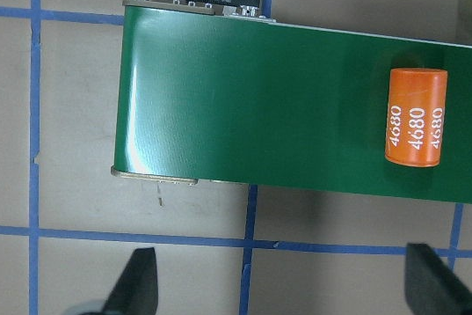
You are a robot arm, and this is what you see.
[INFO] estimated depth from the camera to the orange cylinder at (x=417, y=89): 0.34 m.
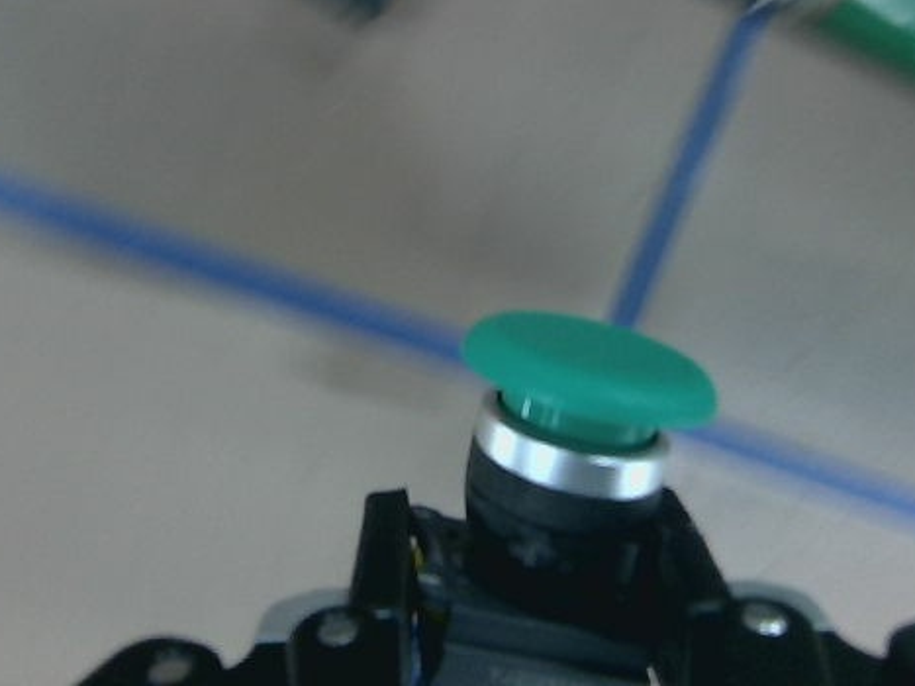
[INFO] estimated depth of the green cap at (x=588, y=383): 0.14 m.
